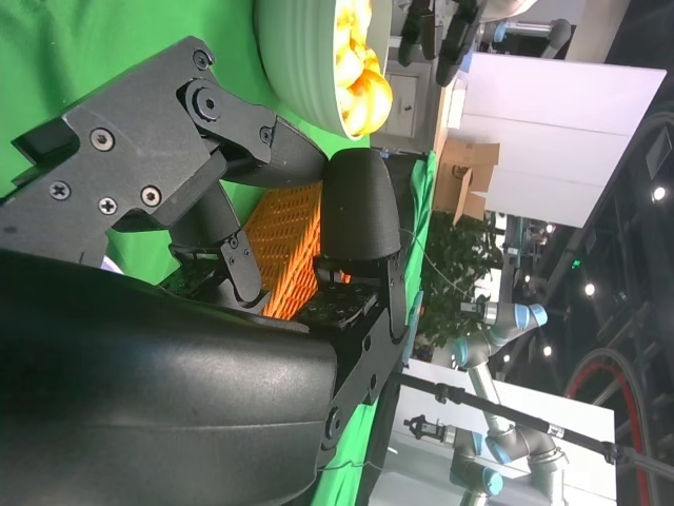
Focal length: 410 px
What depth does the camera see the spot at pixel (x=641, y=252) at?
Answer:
416.2 centimeters
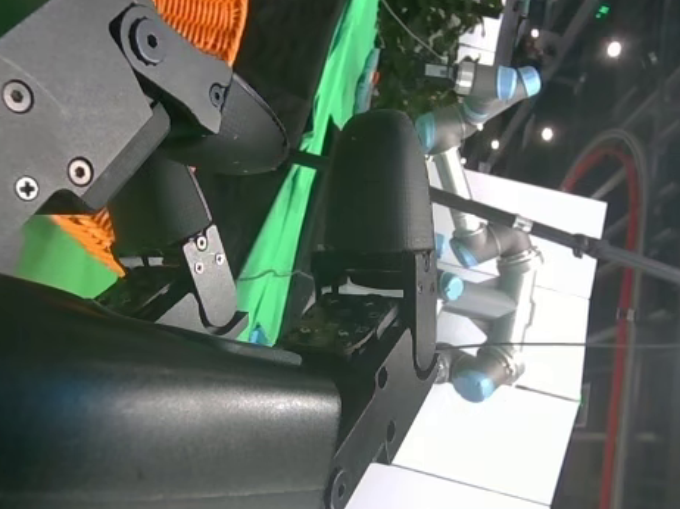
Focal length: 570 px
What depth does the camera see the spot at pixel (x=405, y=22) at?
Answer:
421.8 centimeters
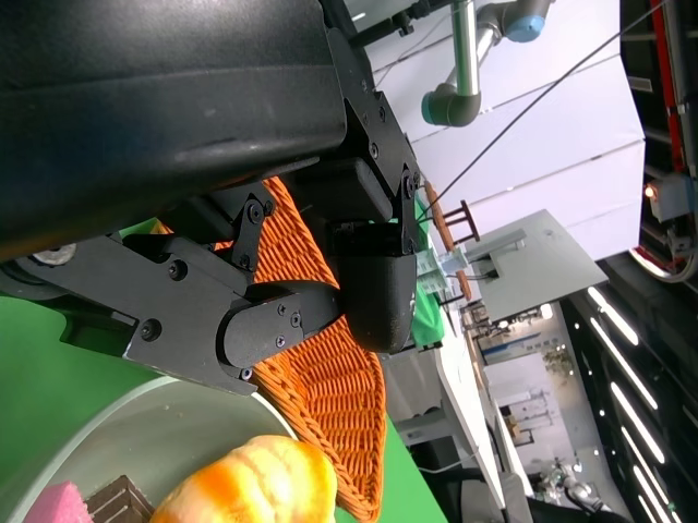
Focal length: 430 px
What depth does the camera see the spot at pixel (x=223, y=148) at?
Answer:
6.5 centimeters
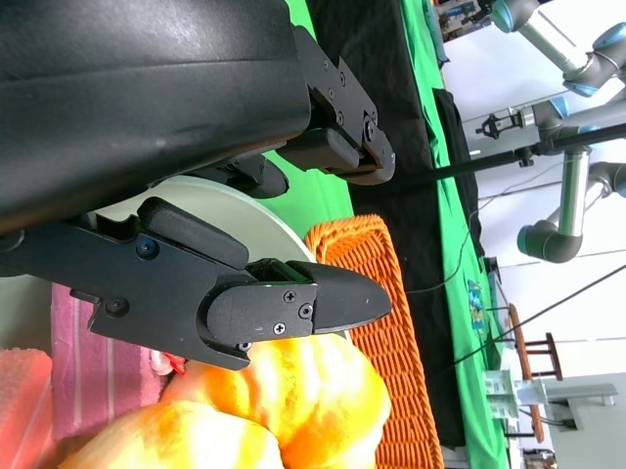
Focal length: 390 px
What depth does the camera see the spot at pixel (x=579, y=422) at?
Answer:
114.1 centimeters
